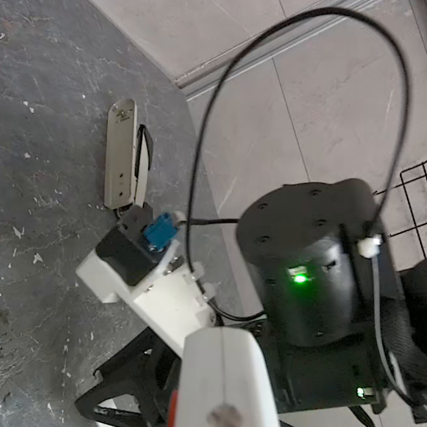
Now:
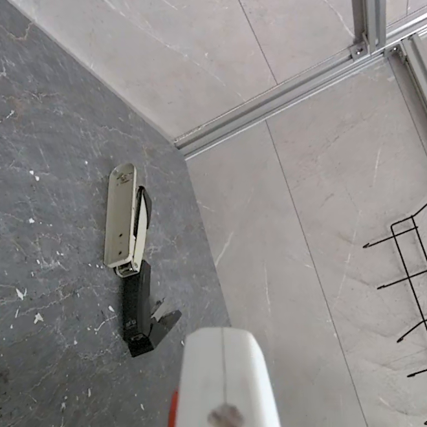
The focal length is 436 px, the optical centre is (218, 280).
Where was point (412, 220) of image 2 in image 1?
[423, 167]
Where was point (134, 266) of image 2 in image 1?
[136, 209]
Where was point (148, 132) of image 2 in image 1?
[148, 67]
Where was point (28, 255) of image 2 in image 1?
[24, 192]
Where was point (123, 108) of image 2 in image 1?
[121, 39]
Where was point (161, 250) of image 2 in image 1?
[163, 193]
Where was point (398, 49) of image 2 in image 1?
out of view
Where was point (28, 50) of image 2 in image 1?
out of view
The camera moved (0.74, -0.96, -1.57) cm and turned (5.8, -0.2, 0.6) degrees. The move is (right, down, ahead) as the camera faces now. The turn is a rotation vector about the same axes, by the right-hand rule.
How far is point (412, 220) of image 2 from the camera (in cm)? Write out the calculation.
Same point in image 1: (423, 167)
Lens distortion: small, but non-square pixels can throw off triangulation
Estimated depth ≈ 79.1 cm
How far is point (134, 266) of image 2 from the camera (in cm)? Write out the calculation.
Same point in image 1: (136, 209)
Lens distortion: small, but non-square pixels can throw off triangulation
Estimated depth ≈ 50.5 cm
